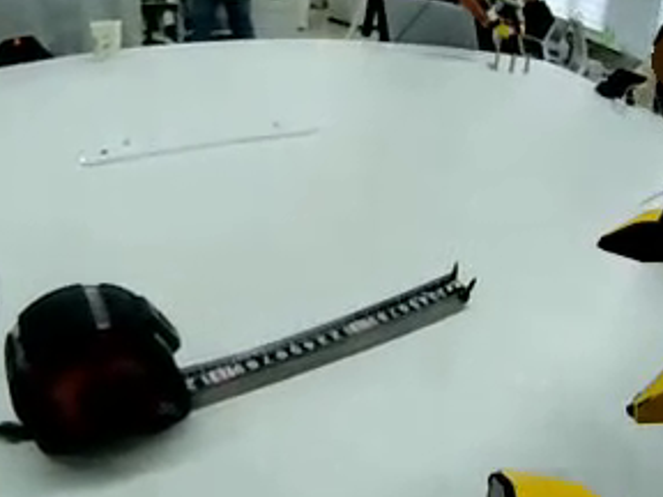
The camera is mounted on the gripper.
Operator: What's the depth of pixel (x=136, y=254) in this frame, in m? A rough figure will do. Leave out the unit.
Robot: 0.37
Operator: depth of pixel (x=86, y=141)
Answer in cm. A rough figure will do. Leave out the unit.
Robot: 55
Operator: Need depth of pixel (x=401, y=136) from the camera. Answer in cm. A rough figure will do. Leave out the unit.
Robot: 69
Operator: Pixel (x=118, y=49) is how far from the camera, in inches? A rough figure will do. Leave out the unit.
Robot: 34
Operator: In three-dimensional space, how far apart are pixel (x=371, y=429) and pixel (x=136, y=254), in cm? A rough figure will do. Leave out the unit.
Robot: 23
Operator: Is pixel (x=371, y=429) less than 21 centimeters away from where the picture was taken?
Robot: No
